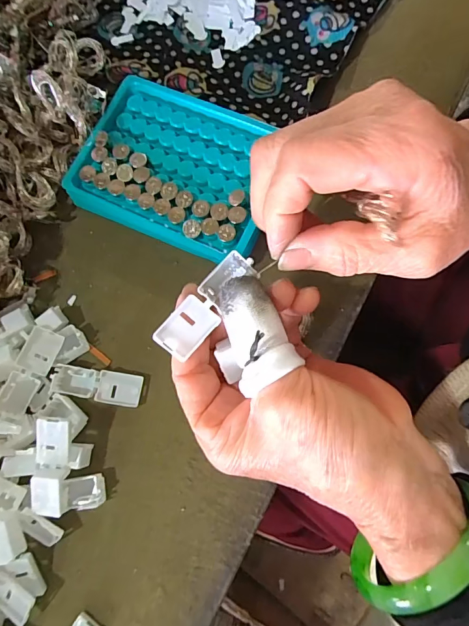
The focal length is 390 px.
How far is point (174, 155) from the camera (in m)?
0.250
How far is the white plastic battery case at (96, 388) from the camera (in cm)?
24.8
